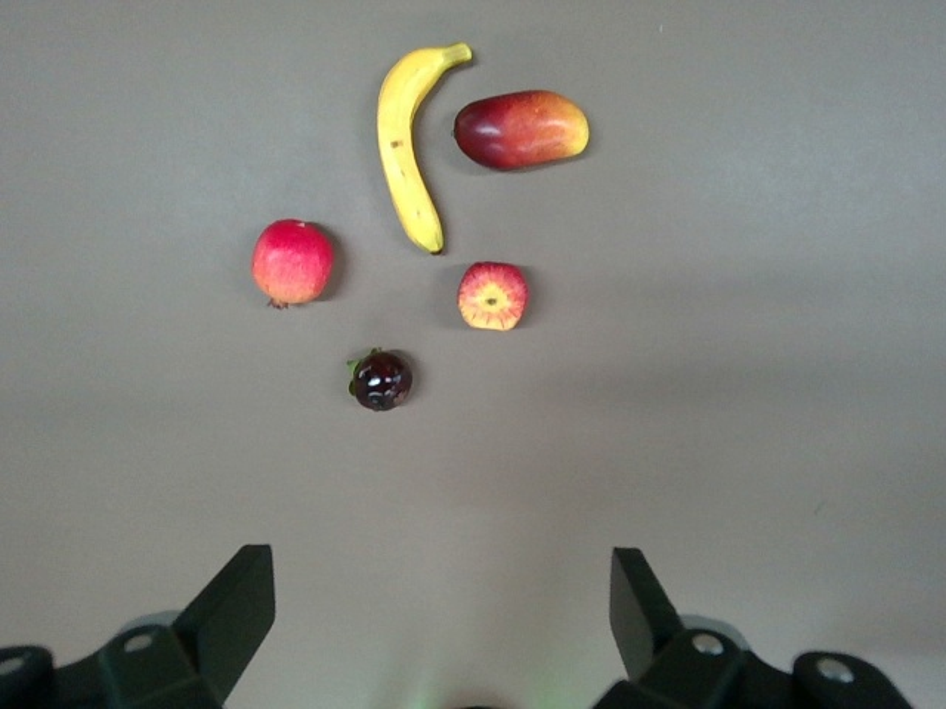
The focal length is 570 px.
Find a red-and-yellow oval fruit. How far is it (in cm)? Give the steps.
Pixel: (519, 129)
Endpoints: (457, 143), (586, 117)
Apparent size = sqrt((586 - 457)^2 + (143 - 117)^2) = 132 px
Actual size: about 11.9 cm
Depth = focal length * actual size / apparent size = 570 * 11.9 / 132 = 51.4 cm
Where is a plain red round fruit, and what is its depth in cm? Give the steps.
Pixel: (291, 262)
Endpoints: (293, 219), (293, 305)
Apparent size = 305 - 219 = 86 px
Actual size: about 8.1 cm
Depth = focal length * actual size / apparent size = 570 * 8.1 / 86 = 53.7 cm
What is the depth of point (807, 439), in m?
0.617
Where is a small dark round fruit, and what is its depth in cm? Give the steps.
Pixel: (383, 380)
Endpoints: (372, 410), (391, 352)
Apparent size = sqrt((391 - 372)^2 + (410 - 352)^2) = 61 px
Actual size: about 6.1 cm
Depth = focal length * actual size / apparent size = 570 * 6.1 / 61 = 57.0 cm
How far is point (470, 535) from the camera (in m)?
0.656
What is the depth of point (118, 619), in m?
0.697
